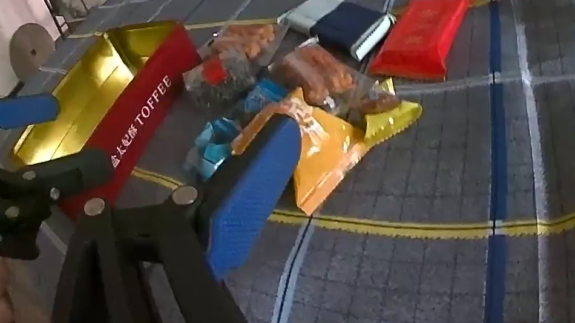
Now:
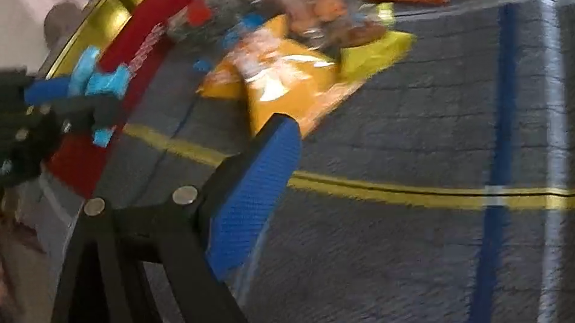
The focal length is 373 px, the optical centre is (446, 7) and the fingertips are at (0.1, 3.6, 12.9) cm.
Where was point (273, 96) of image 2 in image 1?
[308, 154]
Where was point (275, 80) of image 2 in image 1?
[309, 141]
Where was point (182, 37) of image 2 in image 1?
[198, 93]
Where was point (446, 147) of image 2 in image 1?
[455, 193]
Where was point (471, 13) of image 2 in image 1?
[465, 89]
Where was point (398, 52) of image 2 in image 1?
[409, 119]
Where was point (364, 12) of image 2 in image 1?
[377, 86]
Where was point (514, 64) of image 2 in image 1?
[504, 130]
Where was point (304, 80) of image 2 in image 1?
[332, 141]
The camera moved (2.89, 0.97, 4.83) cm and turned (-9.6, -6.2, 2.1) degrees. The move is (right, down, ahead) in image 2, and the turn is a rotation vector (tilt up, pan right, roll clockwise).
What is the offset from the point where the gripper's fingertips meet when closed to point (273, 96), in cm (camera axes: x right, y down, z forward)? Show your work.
Same point in image 1: (308, 154)
Lens distortion: large, but it mostly cancels out here
With the camera's turn undone = (308, 154) rotated by (9.6, 6.2, -2.1) degrees = (362, 86)
Parallax in x = 362 − 273 = 89 px
Pixels from centre = 362 − 446 = -84 px
Depth = (focal length × move right − pixels from centre × move ahead) ÷ parallax = (373 × 2.89 − (-84) × 4.83) ÷ 89 = (1077.97 − (-405.72)) ÷ 89 = 1483.69 ÷ 89 = 16.7 cm
Right of the camera ≈ -8.6 cm
Down from the camera ≈ 4.4 cm
From the fingertips = (right, down, depth) − fingertips = (-8.6, 4.4, 16.7) − (0.1, 3.6, 12.9) = (-8.7, 0.8, 3.8) cm
Between the fingers? no
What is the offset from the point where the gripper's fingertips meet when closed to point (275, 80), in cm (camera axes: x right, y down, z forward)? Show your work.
Same point in image 1: (309, 141)
Lens distortion: large, but it mostly cancels out here
With the camera's turn undone = (309, 141) rotated by (9.6, 6.2, -2.1) degrees = (362, 75)
Parallax in x = 362 − 275 = 87 px
Pixels from centre = 362 − 446 = -84 px
Depth = (focal length × move right − pixels from centre × move ahead) ÷ parallax = (373 × 2.89 − (-84) × 4.83) ÷ 87 = (1077.97 − (-405.72)) ÷ 87 = 1483.69 ÷ 87 = 17.1 cm
Right of the camera ≈ -8.6 cm
Down from the camera ≈ 3.7 cm
From the fingertips = (right, down, depth) − fingertips = (-8.6, 3.7, 17.1) − (0.1, 3.6, 12.9) = (-8.7, 0.1, 4.2) cm
Between the fingers? no
